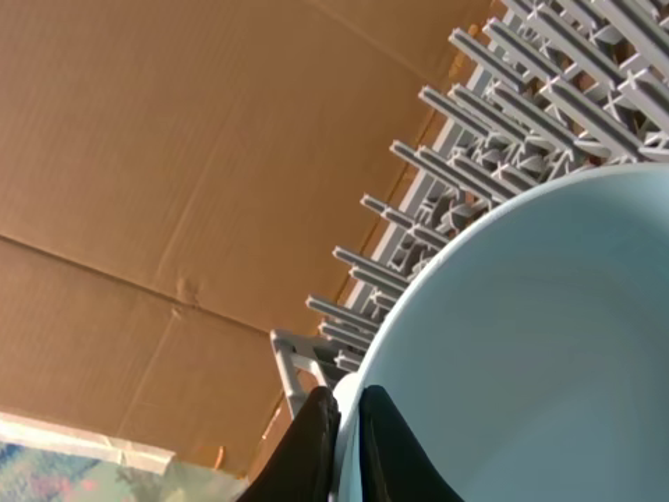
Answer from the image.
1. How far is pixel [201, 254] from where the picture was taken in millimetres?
Its depth is about 531 millimetres.
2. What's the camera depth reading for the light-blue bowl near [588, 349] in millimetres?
It's about 122 millimetres away.
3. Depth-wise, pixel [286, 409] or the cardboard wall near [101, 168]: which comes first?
The cardboard wall near [101, 168] sits closer.
